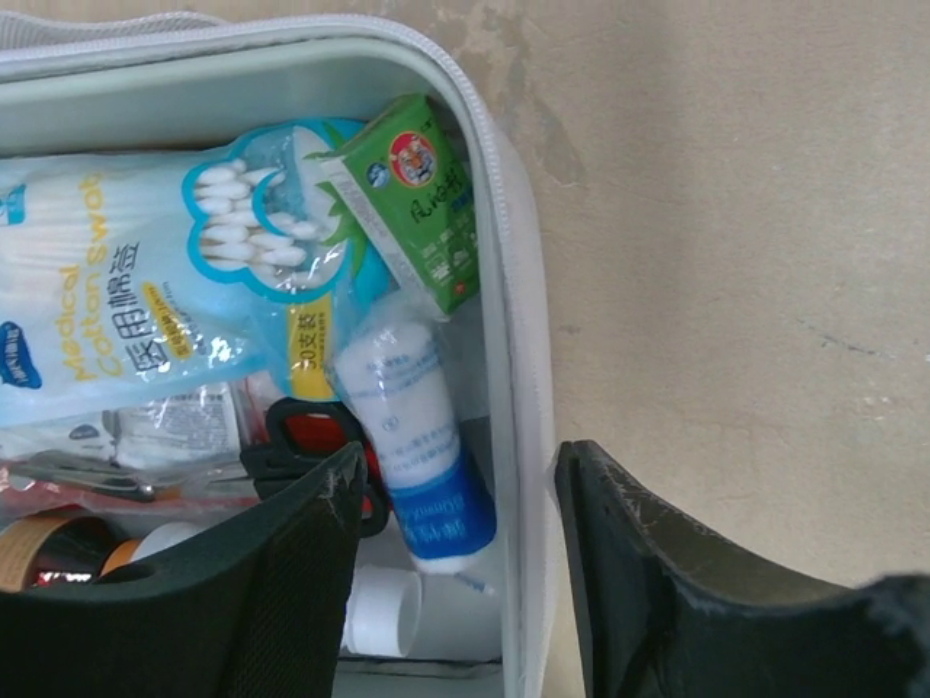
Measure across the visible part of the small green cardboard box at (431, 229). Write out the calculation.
Real span ≈ 5.5 cm
Edges: (365, 127), (474, 294)
Apparent span = √((474 − 365)² + (294 − 127)²) = 199 px
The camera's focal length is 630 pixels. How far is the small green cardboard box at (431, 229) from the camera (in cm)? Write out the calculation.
Depth = focal length × real span ÷ apparent span = 630 × 5.5 ÷ 199 = 17.4 cm
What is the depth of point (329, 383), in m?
0.19
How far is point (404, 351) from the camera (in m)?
0.18
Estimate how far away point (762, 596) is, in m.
0.07
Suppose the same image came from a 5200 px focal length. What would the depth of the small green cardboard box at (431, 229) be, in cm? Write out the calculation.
Depth = focal length × real span ÷ apparent span = 5200 × 5.5 ÷ 199 = 143.7 cm
